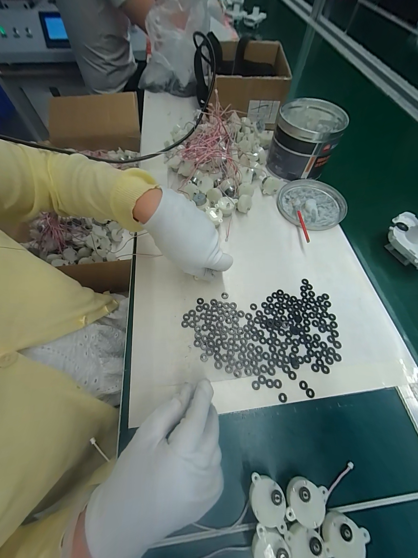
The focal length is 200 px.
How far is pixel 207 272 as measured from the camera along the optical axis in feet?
0.975

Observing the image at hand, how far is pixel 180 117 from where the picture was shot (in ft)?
1.803

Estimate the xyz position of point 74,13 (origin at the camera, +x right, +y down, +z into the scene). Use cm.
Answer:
(-44.3, -87.5, 67.2)

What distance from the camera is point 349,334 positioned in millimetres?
292

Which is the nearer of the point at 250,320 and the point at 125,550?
the point at 125,550

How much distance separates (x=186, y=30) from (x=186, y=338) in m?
0.715

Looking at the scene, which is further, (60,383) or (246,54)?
(246,54)

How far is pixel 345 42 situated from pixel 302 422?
1.489 metres

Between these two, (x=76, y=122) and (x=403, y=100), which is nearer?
(x=76, y=122)

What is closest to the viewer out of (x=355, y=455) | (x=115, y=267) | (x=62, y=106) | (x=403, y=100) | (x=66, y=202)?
(x=355, y=455)

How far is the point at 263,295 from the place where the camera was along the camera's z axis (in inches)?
12.52

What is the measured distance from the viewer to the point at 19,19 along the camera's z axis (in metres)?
0.960

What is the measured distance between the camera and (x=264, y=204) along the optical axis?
41.6 cm

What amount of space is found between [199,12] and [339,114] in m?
0.397

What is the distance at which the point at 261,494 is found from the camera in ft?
0.639

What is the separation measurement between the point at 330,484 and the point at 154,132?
79.8 centimetres

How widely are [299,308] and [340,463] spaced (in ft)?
0.589

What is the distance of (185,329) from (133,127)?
2.056 feet

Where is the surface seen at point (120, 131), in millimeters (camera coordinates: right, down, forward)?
(-262, -434, 601)

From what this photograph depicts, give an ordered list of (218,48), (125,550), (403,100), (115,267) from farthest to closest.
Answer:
(403,100) → (218,48) → (115,267) → (125,550)

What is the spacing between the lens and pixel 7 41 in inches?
38.51

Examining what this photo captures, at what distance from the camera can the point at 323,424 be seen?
24.3 centimetres

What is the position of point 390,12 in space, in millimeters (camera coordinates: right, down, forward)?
(999, -1469, 1122)
